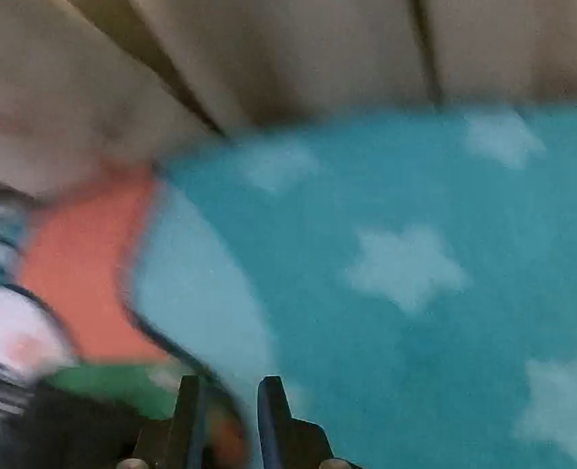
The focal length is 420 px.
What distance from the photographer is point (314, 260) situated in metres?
0.226

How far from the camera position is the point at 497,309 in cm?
18.4

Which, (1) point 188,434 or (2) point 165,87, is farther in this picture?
(2) point 165,87

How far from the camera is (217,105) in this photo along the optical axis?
0.971 ft

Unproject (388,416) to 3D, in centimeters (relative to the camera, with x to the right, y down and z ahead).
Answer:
(4.7, 7.9, 17.1)

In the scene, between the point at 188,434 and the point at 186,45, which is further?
the point at 186,45

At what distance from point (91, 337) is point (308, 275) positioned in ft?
0.465

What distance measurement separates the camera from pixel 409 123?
262 mm

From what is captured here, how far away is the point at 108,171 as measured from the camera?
11.36 inches

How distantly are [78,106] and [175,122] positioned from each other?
0.259 ft

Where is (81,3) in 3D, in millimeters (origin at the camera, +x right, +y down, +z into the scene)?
(-113, -138, 193)

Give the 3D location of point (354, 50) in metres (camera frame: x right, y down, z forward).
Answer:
(0.047, -0.122, 0.258)

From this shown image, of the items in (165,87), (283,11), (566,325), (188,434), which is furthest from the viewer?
(165,87)

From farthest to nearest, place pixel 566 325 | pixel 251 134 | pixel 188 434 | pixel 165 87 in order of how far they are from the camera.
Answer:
pixel 251 134 > pixel 165 87 > pixel 566 325 > pixel 188 434

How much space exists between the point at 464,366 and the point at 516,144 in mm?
143

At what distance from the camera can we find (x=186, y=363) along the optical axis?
0.211m

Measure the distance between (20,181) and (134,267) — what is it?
0.114 metres

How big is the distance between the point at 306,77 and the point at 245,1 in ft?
0.235

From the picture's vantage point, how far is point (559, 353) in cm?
16.3

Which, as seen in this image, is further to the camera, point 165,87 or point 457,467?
point 165,87

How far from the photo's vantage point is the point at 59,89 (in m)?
0.208

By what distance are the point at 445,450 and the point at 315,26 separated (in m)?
0.246

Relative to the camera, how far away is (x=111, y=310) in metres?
0.243
